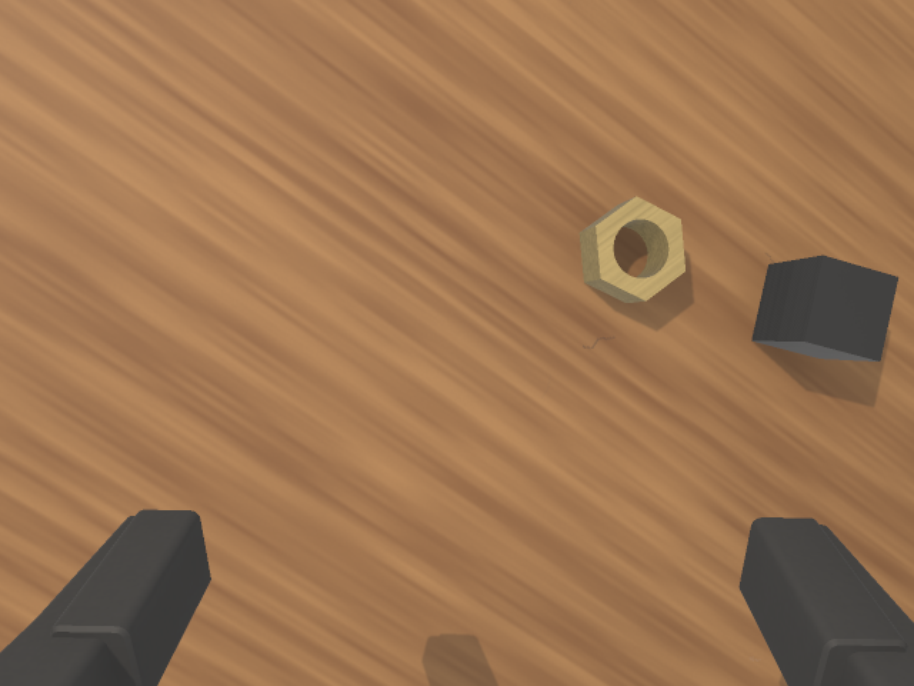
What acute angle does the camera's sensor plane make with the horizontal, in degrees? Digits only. 10
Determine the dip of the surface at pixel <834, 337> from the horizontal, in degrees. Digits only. 0
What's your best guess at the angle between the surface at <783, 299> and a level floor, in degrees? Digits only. 90
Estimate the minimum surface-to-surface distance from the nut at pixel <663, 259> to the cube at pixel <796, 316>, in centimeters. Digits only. 3.3
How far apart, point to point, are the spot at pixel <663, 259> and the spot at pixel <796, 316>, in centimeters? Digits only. 4.1
